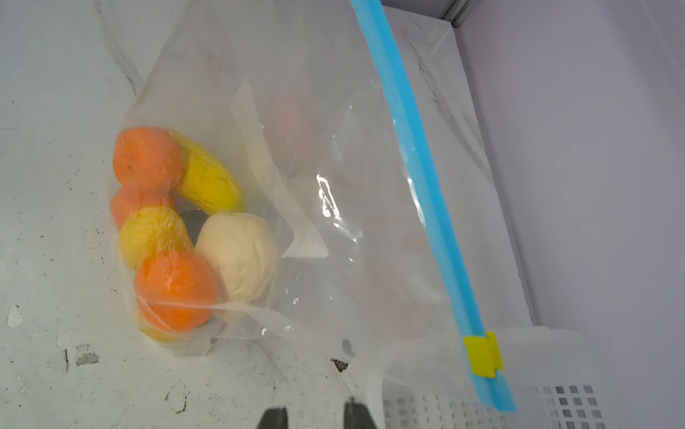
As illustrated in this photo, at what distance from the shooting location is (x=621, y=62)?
0.478 metres

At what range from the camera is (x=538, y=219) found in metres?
0.565

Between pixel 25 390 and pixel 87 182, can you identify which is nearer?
pixel 25 390

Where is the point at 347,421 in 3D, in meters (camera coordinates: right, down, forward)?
(0.001, 0.043, 0.087)

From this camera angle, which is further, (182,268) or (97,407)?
(97,407)

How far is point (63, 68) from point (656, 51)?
0.658m

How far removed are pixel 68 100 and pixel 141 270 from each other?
237 mm

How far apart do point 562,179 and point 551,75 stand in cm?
14.3

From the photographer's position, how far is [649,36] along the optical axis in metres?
0.452

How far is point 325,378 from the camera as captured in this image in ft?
1.305

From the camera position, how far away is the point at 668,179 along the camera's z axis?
0.428 metres

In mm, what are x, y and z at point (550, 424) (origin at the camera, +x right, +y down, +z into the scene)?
(220, 210, 433)

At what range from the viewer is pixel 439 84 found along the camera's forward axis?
63.5 centimetres

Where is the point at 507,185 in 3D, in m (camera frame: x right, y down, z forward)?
(0.254, -0.043, 0.619)

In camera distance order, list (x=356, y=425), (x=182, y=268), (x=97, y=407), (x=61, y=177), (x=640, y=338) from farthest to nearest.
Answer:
(x=640, y=338), (x=61, y=177), (x=97, y=407), (x=182, y=268), (x=356, y=425)

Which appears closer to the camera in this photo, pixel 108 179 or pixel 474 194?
pixel 108 179

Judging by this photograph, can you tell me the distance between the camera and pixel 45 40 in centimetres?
40.5

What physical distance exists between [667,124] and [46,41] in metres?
0.687

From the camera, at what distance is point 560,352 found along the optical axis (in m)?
0.412

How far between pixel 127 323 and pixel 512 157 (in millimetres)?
563

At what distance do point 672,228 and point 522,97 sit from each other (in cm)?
26.3

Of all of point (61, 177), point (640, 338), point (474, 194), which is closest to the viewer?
point (61, 177)

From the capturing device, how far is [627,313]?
455 mm
